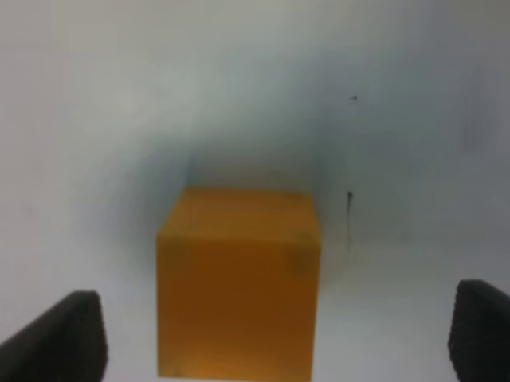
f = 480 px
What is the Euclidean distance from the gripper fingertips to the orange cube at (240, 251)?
Approx. 1.9 centimeters
